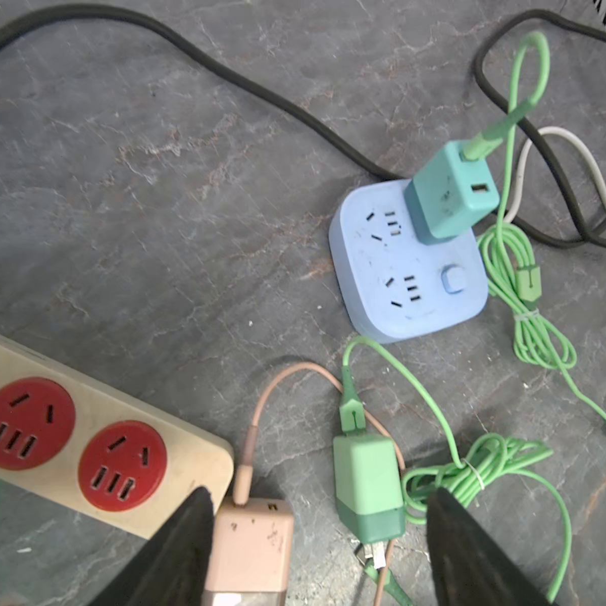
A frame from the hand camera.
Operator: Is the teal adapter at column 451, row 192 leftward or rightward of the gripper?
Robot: right
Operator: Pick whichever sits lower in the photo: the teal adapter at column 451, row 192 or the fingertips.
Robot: the fingertips
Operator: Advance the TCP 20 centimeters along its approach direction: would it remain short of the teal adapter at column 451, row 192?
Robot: no
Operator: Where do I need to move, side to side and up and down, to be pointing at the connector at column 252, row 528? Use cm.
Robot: left 3.4 centimeters; down 8.0 centimeters
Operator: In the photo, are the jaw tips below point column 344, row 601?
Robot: no
